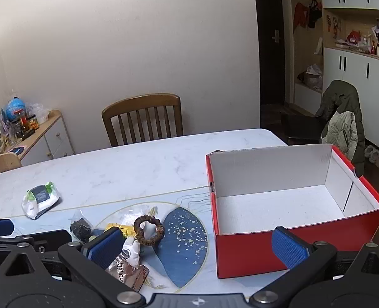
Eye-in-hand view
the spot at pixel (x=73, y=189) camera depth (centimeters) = 59
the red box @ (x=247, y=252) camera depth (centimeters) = 29
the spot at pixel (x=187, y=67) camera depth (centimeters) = 133
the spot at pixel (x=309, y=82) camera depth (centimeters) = 258
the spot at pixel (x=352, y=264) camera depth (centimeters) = 6
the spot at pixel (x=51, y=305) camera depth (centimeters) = 4
